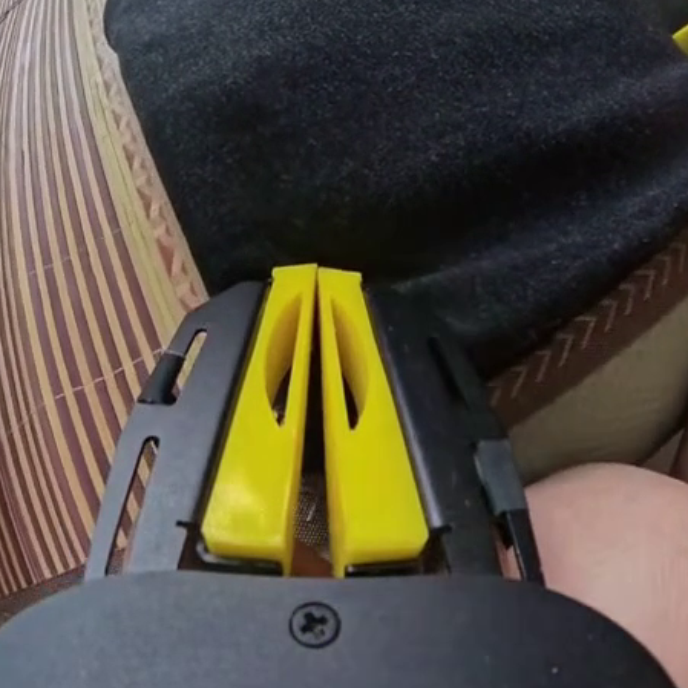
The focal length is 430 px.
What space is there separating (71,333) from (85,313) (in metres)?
0.01

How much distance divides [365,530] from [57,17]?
57.0 cm

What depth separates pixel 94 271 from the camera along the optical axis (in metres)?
0.23

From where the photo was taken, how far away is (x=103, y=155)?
9.73 inches

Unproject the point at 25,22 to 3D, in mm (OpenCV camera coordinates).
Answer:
(-399, -389, 346)

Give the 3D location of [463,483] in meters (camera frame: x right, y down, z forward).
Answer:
(0.021, 0.025, 0.075)

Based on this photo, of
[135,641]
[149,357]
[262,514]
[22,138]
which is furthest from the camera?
[22,138]

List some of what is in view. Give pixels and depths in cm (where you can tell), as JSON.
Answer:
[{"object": "black pants", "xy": [442, 58]}, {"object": "striped bamboo mat", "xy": [40, 166], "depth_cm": 25.3}]

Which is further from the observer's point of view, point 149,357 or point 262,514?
point 149,357

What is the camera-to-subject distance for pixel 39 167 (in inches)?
9.97

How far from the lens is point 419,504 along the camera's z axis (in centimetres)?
7.2

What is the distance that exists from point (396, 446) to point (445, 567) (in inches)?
0.95

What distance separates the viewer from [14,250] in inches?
9.32

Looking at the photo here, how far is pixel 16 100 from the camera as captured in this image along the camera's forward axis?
0.943 feet

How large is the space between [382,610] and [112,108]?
13.44 inches

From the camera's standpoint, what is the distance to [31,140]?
0.26 metres

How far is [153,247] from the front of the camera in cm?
22.6

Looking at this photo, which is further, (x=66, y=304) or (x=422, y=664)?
(x=66, y=304)
